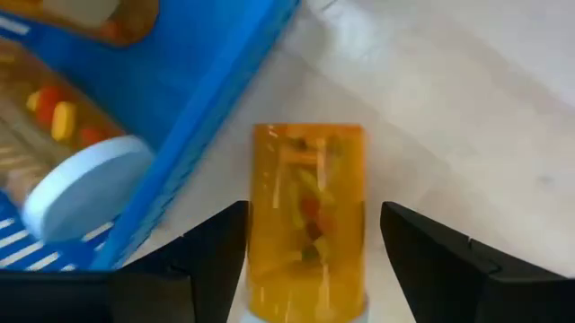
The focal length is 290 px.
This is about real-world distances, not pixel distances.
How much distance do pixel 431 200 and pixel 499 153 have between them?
3.1 cm

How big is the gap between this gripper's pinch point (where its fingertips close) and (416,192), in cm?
4.4

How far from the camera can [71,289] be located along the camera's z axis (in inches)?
1.36

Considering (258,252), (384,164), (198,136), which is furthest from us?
(384,164)

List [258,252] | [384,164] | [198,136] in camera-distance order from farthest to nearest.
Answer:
[384,164], [258,252], [198,136]

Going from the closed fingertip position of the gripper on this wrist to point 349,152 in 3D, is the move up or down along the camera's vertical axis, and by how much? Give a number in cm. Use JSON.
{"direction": "up", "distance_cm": 2.2}

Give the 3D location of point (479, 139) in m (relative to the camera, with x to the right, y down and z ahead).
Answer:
(0.075, -0.009, 0.113)

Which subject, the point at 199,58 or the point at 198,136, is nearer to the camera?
the point at 198,136

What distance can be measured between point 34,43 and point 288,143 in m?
0.126

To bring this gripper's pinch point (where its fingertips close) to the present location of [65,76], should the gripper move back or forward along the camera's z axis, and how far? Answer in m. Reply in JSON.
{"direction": "forward", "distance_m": 0.022}

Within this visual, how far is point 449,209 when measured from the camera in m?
0.118

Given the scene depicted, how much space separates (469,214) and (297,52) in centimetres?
9.6

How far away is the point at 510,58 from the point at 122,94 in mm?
159

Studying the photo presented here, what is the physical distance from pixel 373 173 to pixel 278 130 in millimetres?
48

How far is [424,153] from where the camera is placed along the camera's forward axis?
4.59 inches

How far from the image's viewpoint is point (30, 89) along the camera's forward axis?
0.325 ft

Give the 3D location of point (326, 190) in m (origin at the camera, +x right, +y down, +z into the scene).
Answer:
(0.012, 0.009, 0.095)

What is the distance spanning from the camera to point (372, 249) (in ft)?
0.409

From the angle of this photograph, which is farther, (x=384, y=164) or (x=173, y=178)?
(x=384, y=164)

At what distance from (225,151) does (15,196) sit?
0.072 meters

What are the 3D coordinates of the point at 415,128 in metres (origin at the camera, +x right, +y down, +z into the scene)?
(0.051, -0.013, 0.116)

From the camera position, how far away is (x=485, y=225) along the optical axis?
0.383 feet

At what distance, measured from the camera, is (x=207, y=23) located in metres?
0.120

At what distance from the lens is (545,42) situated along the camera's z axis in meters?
0.105

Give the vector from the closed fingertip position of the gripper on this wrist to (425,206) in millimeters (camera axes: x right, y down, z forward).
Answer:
(46, 0, 10)

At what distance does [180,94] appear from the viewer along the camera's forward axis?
0.126 metres
